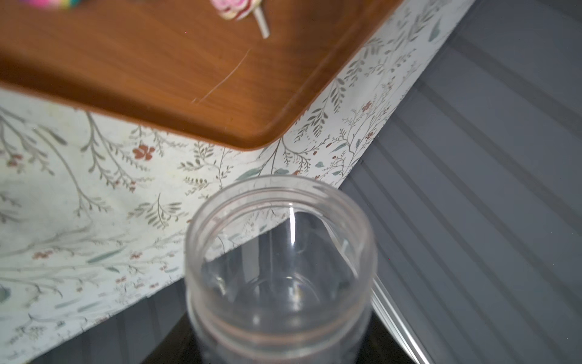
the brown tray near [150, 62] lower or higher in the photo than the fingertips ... higher
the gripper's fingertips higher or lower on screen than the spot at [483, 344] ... higher
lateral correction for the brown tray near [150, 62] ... left
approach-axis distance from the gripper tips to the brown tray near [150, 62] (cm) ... 5
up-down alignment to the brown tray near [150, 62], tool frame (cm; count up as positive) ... 9
